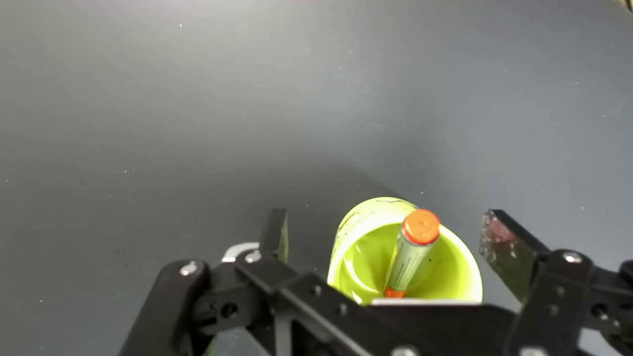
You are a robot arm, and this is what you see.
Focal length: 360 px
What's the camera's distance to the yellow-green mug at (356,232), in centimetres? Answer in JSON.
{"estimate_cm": 21.2}

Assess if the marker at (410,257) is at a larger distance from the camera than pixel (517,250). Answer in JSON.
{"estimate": true}

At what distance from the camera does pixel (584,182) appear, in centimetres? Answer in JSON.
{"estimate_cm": 28.2}

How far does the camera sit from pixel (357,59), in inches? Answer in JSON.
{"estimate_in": 11.3}

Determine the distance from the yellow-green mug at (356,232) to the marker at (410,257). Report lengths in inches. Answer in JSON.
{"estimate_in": 1.3}

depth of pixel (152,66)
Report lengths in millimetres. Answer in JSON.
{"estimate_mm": 303}

